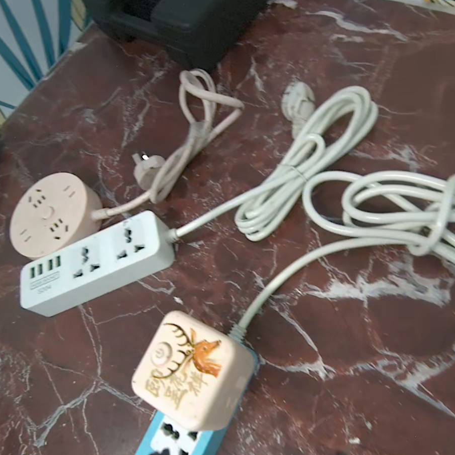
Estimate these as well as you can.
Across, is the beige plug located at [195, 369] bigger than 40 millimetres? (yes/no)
Yes
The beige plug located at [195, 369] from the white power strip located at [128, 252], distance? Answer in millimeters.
About 164 millimetres.
